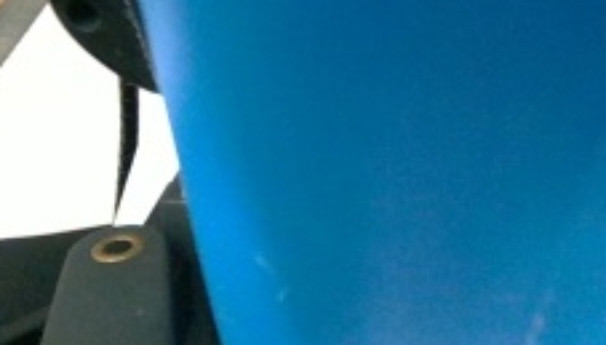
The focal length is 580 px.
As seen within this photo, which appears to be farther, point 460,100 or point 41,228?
point 41,228

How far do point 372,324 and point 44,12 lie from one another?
67.19 inches

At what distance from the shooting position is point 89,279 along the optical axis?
7.6 cm

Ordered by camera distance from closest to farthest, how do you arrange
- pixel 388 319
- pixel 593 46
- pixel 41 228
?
pixel 593 46 → pixel 388 319 → pixel 41 228

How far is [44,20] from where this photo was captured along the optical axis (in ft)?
5.013

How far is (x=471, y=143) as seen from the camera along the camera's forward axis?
46 mm

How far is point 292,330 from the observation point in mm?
66

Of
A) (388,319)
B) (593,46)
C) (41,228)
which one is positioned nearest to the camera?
(593,46)

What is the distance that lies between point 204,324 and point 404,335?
0.104 ft

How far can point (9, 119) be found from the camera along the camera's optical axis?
1264 millimetres

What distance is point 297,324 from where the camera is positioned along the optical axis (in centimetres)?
6.5

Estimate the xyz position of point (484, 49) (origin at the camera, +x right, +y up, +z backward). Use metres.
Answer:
(0.013, 0.009, -0.041)

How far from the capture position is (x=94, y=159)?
1172mm

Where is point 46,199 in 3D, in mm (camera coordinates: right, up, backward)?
(-470, -47, -1109)

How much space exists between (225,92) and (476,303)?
1.26 inches

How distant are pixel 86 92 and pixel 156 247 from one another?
1330mm

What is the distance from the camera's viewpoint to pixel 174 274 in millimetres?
80

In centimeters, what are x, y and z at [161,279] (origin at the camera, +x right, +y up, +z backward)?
(-1.8, -1.3, -7.6)

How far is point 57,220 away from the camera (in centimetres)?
107.2

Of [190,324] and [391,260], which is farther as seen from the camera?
[190,324]

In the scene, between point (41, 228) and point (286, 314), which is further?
point (41, 228)

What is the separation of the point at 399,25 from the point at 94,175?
1.173 metres
